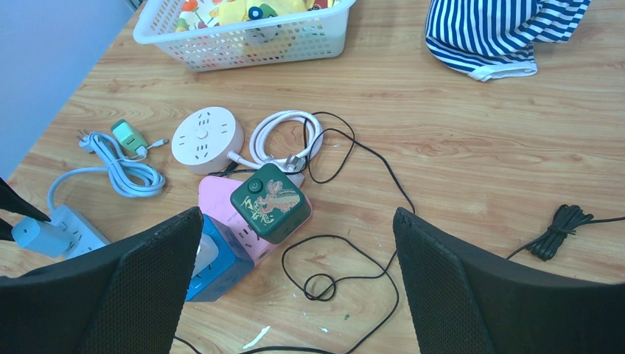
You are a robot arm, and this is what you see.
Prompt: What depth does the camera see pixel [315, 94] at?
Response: Approximately 469mm

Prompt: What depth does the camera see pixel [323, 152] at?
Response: Approximately 415mm

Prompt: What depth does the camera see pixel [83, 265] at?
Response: Approximately 82mm

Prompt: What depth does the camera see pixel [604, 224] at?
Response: Approximately 295mm

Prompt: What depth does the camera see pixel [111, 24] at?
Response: Approximately 748mm

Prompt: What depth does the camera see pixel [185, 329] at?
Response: Approximately 348mm

